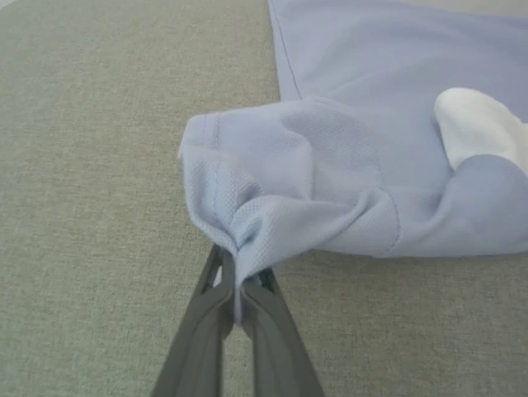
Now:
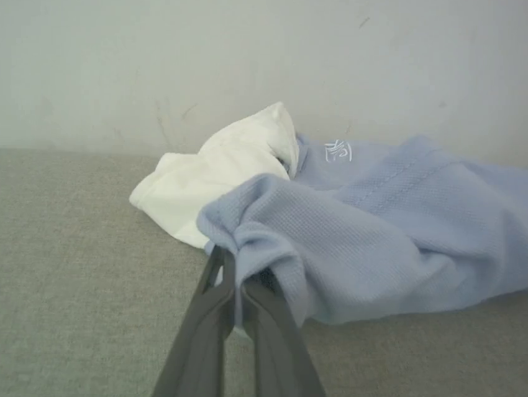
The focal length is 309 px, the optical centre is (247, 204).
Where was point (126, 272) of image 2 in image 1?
[226, 45]
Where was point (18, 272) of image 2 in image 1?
[159, 42]
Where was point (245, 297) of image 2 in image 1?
on the gripper
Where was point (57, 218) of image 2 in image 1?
[174, 18]
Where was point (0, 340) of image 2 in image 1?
[158, 68]
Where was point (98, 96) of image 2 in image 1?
out of view
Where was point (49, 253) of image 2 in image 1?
[175, 34]
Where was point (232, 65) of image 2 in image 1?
out of view
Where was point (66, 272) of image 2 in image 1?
[188, 43]
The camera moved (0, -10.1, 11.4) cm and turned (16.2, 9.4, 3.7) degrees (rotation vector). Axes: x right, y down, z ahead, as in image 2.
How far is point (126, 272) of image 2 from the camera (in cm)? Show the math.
Match in image 1: (226, 45)
Lens distortion: small
With the camera's turn undone = (226, 45) rotated by (-16.2, -9.4, -3.7) degrees = (171, 144)
Parallax in y = 144 - 272 = -128 px
Pixels from centre = 144 - 204 = -60 px
Depth = (focal length * move down - pixels from centre * move ahead) / parallax = (309 * (-10.1) - (-60) * 11.4) / (-128) = (-3120.9 - (-684)) / (-128) = -2436.9 / (-128) = 19.0 cm
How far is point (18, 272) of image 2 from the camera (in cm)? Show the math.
Match in image 1: (159, 42)
Lens distortion: small
With the camera's turn undone = (159, 42) rotated by (-16.2, -9.4, -3.7) degrees = (105, 142)
Parallax in y = 142 - 272 = -130 px
Pixels from centre = 142 - 204 = -62 px
Depth = (focal length * move down - pixels from centre * move ahead) / parallax = (309 * (-10.1) - (-62) * 11.4) / (-130) = (-3120.9 - (-706.8)) / (-130) = -2414.1 / (-130) = 18.6 cm
